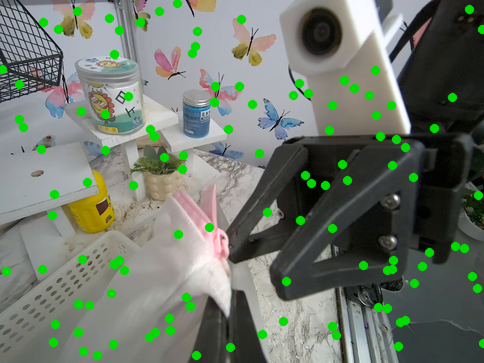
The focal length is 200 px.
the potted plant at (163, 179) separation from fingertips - 42 centimeters
